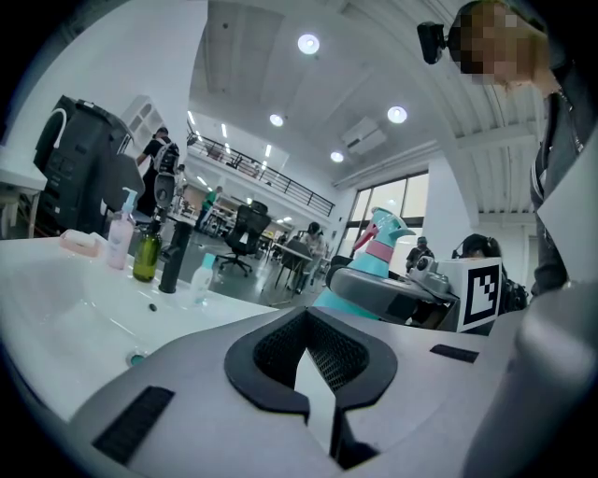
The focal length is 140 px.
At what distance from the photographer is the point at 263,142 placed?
518.9 cm

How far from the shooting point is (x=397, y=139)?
11.836 ft

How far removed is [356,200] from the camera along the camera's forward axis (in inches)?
240.89

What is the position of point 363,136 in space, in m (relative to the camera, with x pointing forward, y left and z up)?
(3.855, -1.989, 3.332)

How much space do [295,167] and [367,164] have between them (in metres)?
3.058

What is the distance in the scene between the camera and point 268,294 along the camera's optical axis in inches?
68.60

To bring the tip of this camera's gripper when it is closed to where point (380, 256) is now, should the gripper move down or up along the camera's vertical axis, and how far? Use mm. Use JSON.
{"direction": "up", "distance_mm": 33}

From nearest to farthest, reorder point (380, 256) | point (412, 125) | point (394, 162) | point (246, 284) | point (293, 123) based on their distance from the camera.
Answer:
point (380, 256) → point (246, 284) → point (412, 125) → point (394, 162) → point (293, 123)

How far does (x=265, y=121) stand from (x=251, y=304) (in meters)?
6.456

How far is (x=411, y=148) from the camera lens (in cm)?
315.4

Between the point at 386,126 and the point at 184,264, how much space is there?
6.002 meters

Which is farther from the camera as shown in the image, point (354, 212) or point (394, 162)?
point (354, 212)

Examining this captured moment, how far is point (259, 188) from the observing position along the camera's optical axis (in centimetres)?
533.2

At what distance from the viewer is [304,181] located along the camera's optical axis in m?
5.994

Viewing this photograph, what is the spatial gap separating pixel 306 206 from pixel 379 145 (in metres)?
3.717

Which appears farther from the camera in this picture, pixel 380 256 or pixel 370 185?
pixel 370 185

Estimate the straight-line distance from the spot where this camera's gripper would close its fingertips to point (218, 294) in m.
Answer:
0.366

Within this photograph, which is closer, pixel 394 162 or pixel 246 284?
pixel 246 284

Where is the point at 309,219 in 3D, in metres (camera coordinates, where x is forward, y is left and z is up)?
(6.122, -0.326, 0.797)

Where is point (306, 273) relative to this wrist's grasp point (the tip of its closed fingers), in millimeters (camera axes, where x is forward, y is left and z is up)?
(2004, -63, -481)

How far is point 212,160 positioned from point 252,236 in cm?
480.8

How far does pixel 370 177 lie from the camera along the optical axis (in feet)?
16.629

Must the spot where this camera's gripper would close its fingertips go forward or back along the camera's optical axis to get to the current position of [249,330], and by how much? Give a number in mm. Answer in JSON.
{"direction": "back", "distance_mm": 40}

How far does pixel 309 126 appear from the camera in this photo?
4543 millimetres

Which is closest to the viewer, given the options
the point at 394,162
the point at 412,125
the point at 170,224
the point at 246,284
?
the point at 170,224

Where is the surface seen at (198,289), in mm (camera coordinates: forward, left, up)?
(263, 230, -115)

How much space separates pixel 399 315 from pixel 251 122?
6.811 m
